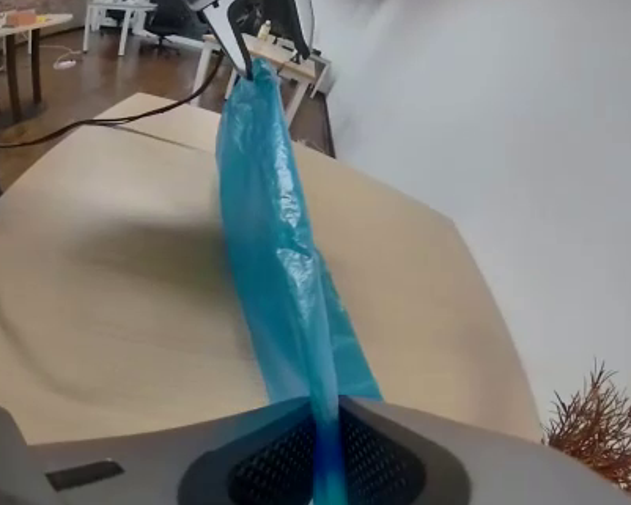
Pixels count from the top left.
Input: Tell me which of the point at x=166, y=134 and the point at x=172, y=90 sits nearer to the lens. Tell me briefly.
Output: The point at x=166, y=134, it seems.
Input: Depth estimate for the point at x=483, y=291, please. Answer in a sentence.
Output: The point at x=483, y=291 sits about 21.8 inches away.
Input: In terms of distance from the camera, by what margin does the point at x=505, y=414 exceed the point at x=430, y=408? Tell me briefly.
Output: Something like 1.7 inches.
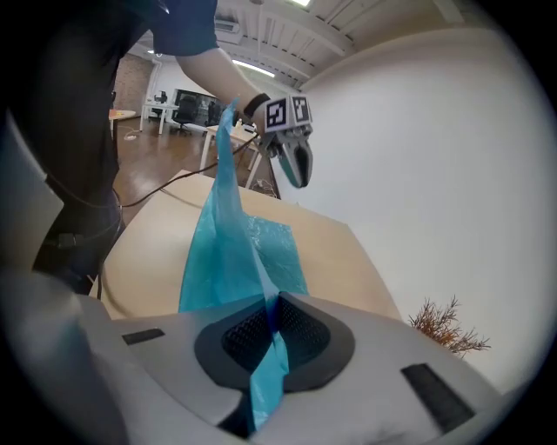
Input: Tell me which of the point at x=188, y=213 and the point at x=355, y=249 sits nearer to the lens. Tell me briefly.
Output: The point at x=188, y=213, it seems.
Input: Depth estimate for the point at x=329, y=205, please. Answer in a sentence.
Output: The point at x=329, y=205 sits about 44.8 inches away.
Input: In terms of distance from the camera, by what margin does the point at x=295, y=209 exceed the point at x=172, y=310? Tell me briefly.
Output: Something like 19.6 inches.
